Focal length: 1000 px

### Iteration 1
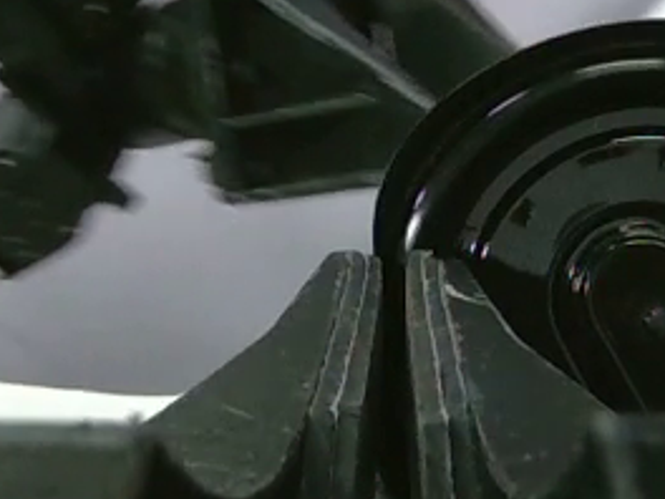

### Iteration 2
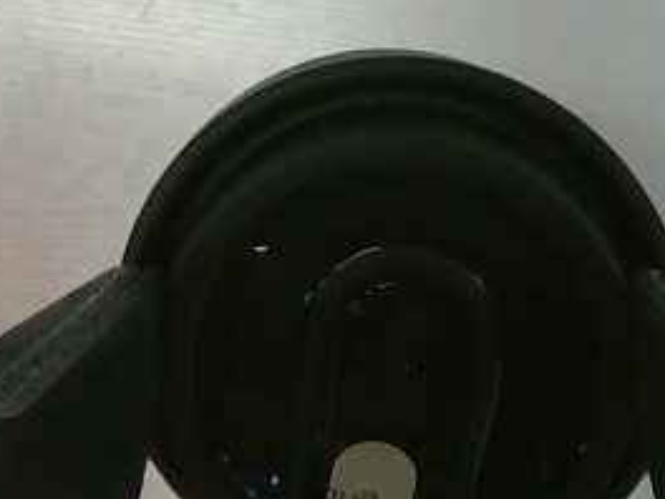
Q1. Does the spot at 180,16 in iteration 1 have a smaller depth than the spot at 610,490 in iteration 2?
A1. No

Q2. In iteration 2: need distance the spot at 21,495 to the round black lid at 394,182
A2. Approx. 2.5 in

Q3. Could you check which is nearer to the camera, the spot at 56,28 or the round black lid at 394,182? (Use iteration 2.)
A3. The round black lid at 394,182

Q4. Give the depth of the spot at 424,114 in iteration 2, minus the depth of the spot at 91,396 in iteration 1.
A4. -17.0 in

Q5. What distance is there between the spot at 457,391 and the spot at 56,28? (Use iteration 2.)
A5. Approx. 10.8 in

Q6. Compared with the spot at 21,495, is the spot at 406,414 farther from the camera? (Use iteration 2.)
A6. Yes

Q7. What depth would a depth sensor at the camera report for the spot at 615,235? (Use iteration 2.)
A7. Approx. 5.6 in

